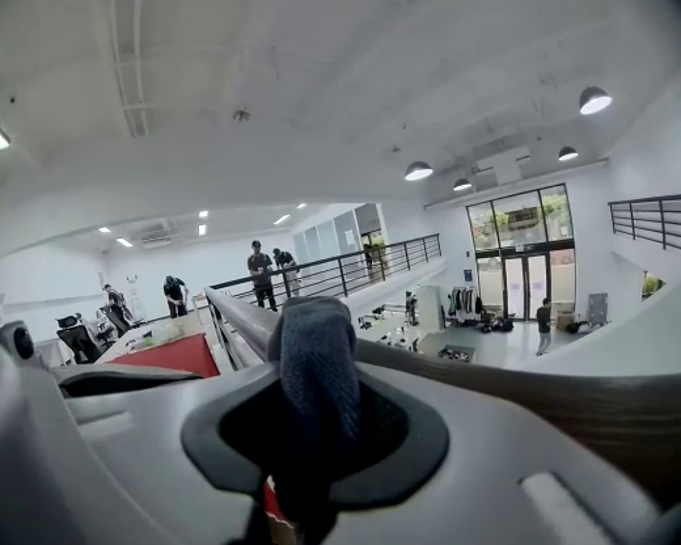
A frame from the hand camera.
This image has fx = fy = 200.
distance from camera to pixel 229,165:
259 cm
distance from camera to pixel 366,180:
449 cm
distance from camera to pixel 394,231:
557 cm
